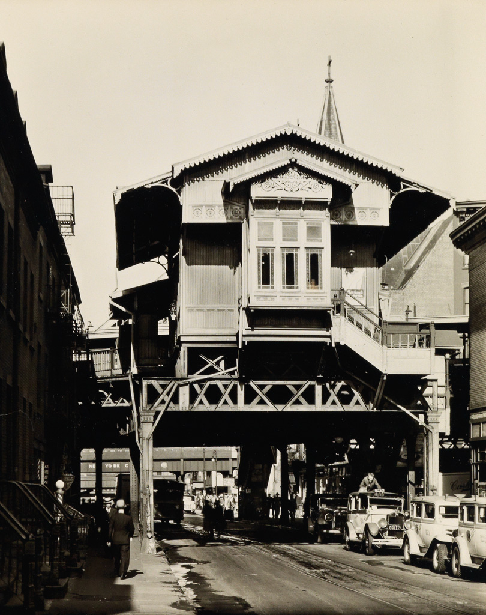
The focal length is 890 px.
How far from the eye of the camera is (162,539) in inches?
1526

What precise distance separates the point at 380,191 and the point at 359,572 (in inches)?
616

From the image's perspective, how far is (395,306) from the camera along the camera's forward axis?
71.9 metres

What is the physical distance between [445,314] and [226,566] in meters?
46.4

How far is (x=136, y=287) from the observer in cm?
4069

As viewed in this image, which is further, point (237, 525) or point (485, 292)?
point (237, 525)

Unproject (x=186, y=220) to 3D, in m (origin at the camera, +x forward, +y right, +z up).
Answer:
(32.66, -2.05, 3.17)

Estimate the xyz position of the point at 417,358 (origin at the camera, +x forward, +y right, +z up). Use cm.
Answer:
(3147, 616, -181)

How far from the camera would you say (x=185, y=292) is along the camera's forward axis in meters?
33.3

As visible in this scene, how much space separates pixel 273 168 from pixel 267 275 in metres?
3.83

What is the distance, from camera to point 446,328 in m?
49.5

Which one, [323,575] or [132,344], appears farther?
[132,344]

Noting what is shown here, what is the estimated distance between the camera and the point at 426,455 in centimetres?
3206

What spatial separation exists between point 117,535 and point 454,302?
5215 cm

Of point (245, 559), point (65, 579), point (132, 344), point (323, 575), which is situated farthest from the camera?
point (132, 344)

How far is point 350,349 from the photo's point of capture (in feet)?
105

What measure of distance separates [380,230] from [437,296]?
37.7m

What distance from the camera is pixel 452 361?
155ft

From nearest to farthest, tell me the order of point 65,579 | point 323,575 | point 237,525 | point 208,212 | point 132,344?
point 65,579, point 323,575, point 208,212, point 132,344, point 237,525

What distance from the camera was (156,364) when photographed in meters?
39.2

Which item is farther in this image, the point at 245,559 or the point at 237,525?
the point at 237,525

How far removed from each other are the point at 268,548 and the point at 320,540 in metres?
3.37

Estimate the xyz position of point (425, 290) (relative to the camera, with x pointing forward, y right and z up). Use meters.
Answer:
(70.50, 14.37, 1.35)
